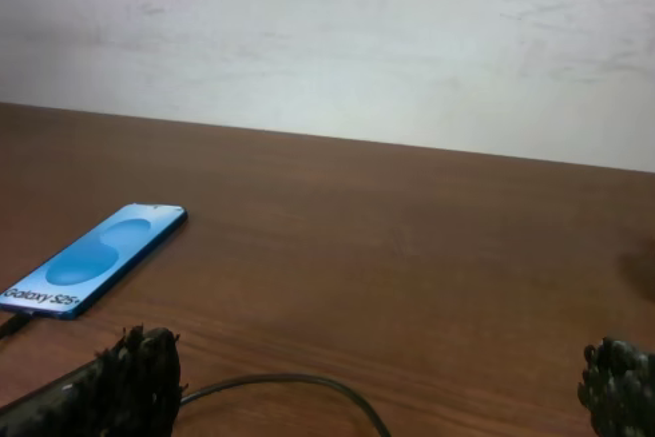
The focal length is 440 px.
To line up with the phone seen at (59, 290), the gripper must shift left.
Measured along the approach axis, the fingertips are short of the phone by 20.9cm.
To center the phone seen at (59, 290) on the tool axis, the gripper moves 26.7cm to the left and 14.3cm down.
